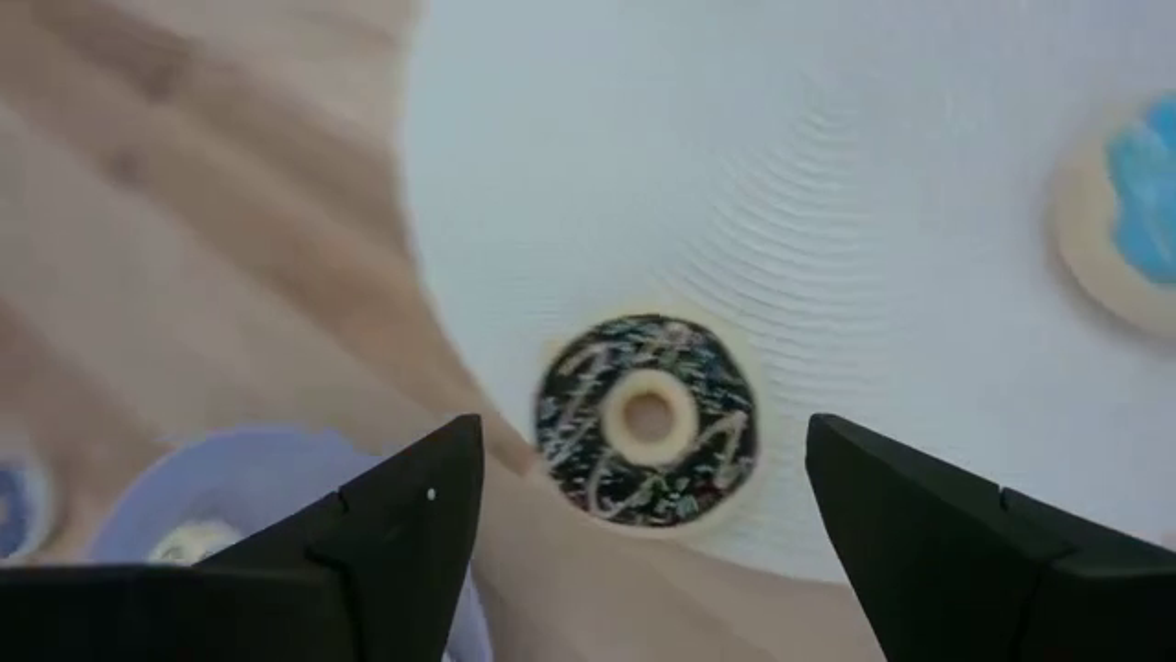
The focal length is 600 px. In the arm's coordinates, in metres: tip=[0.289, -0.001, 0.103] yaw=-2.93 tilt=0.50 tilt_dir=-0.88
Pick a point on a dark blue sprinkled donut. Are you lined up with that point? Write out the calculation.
Dark blue sprinkled donut: pixel (647, 497)
Where the gripper would land: (690, 418)
Error right in the image ≈ -0.014 m
Error up in the image ≈ -0.026 m
Image right, in the arm's axes = (cos(yaw), sin(yaw)) = (cos(-2.93), sin(-2.93)) = (-0.978, -0.210)
Image up, in the arm's axes = (-sin(yaw), cos(yaw)) = (0.210, -0.978)
Move = error right * image right + error up * image up = -0.014 * (-0.978, -0.210) + (-0.026) * (0.210, -0.978) = (0.008, 0.028) m
New position = tip + move = (0.289, -0.001) + (0.008, 0.028) = (0.297, 0.027) m
Length of the move = sqrt(0.008^2 + 0.028^2) = 0.029 m
Lined up (within 0.02 m)? 0.029 >= 0.02, so no
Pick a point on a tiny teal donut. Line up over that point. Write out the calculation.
Tiny teal donut: pixel (1142, 148)
Where the gripper would land: (690, 418)
Error right in the image ≈ 0.131 m
Error up in the image ≈ 0.080 m
Image right, in the arm's axes = (cos(yaw), sin(yaw)) = (cos(-2.93), sin(-2.93)) = (-0.978, -0.210)
Image up, in the arm's axes = (-sin(yaw), cos(yaw)) = (0.210, -0.978)
Move = error right * image right + error up * image up = 0.131 * (-0.978, -0.210) + 0.080 * (0.210, -0.978) = (-0.111, -0.106) m
New position = tip + move = (0.289, -0.001) + (-0.111, -0.106) = (0.178, -0.107) m
Length of the move = sqrt((-0.111)^2 + (-0.106)^2) = 0.153 m
Already lined up (within 0.02 m)? 0.153 >= 0.02, so no
